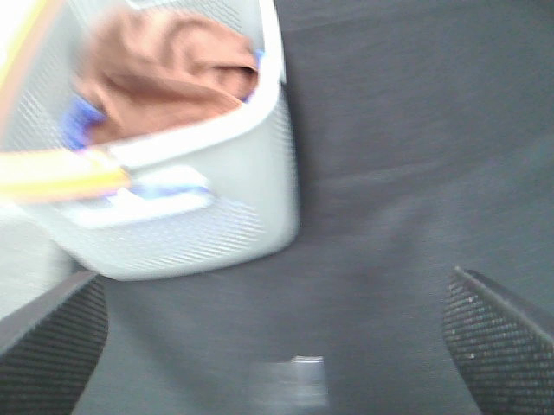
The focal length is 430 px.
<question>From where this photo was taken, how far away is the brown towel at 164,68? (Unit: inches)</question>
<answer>The brown towel at 164,68 is at a depth of 20.1 inches.</answer>
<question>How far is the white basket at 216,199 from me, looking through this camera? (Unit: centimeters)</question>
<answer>Relative to the camera, the white basket at 216,199 sits at a depth of 35.3 centimeters.</answer>
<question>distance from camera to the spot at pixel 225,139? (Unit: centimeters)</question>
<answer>The distance between the lens and the spot at pixel 225,139 is 30.2 centimeters.</answer>
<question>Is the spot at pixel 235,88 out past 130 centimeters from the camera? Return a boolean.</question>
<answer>false</answer>
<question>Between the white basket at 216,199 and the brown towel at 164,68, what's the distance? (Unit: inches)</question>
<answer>Between the white basket at 216,199 and the brown towel at 164,68, the distance is 9.2 inches.</answer>
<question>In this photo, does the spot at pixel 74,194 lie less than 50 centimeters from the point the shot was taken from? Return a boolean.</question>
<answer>true</answer>
